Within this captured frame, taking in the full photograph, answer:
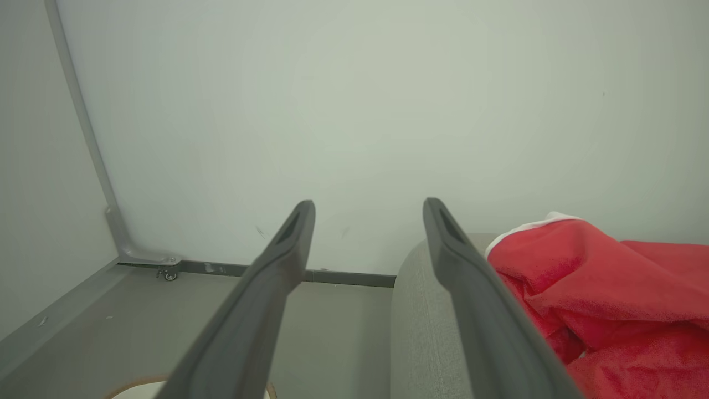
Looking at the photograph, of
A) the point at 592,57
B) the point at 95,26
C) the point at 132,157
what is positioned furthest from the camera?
the point at 132,157

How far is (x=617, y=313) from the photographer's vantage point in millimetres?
181

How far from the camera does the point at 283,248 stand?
0.277 feet

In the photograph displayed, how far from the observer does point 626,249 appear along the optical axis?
19.8 centimetres

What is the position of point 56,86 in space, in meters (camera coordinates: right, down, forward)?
(-0.808, -0.306, 0.708)

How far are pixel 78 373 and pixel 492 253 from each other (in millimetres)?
957

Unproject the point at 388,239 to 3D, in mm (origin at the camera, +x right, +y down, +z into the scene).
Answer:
(108, 125, 833)

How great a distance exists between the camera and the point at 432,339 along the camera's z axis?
33.5 centimetres

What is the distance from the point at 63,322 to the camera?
752 millimetres

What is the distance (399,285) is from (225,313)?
1.635ft

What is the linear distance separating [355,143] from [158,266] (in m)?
0.853

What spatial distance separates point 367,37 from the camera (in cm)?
61.9

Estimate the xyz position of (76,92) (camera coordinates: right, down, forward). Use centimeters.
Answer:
(-79.7, -30.6, 75.8)

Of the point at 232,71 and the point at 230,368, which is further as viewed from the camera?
the point at 232,71

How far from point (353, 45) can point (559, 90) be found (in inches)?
18.92

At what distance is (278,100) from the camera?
70.6cm

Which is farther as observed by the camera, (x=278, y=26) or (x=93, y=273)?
(x=93, y=273)

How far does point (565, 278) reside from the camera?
0.213 meters

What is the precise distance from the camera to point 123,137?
806 millimetres

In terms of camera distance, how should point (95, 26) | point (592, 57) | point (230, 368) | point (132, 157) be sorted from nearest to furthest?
point (230, 368) < point (592, 57) < point (95, 26) < point (132, 157)

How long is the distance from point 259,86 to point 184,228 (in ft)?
1.817

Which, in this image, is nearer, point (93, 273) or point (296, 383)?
point (296, 383)

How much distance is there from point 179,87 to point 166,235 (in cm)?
50.8
